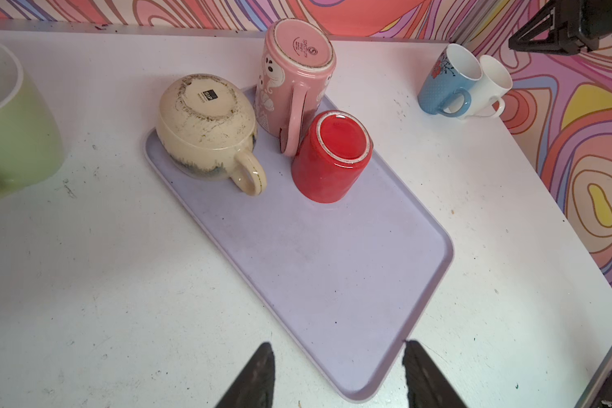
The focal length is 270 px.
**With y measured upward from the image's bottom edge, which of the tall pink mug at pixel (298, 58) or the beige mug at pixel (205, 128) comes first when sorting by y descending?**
the tall pink mug

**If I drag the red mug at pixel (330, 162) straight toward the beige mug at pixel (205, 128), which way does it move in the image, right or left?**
left

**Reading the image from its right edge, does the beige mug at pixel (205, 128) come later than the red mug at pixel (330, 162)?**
yes

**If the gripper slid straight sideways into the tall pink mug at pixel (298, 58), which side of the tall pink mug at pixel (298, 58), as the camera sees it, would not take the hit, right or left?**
left

